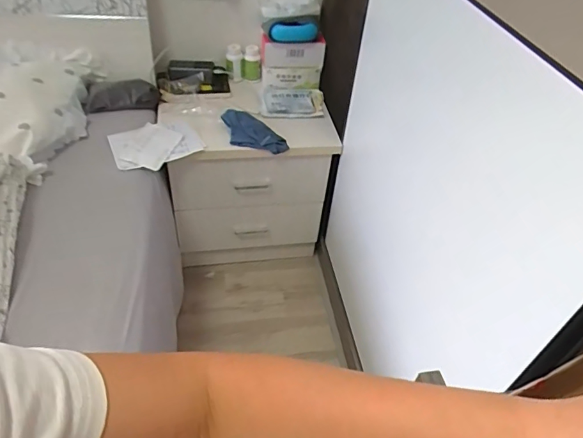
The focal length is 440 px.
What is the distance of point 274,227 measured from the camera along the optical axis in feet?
4.521

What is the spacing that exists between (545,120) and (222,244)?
98.9cm

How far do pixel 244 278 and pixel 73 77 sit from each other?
749 mm

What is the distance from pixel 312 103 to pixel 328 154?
20.5cm

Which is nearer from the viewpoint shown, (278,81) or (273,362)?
(273,362)

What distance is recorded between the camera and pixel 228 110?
1.181 m

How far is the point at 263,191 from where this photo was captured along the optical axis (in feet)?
4.104

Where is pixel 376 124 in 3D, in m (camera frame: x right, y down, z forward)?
(0.229, -0.253, 1.193)

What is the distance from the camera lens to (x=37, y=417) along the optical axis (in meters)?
0.216

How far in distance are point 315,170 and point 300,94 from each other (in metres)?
0.265

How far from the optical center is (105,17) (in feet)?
3.579

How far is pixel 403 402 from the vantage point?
261 millimetres

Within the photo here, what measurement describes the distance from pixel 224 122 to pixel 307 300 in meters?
0.622

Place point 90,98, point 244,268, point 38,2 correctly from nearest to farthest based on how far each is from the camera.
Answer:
point 38,2
point 90,98
point 244,268

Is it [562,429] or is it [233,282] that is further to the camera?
[233,282]

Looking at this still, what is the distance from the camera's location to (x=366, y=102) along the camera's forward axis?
1138mm

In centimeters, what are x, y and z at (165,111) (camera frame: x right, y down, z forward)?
(-34.1, -29.3, 120.7)

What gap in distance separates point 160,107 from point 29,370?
1.071 m

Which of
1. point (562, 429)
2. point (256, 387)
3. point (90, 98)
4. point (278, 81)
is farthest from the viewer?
point (278, 81)

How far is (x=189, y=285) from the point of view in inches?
56.43

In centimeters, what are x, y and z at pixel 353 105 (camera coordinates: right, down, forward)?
(15.9, -28.8, 113.3)

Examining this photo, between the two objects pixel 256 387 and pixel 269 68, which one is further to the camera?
pixel 269 68

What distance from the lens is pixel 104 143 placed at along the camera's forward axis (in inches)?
42.93
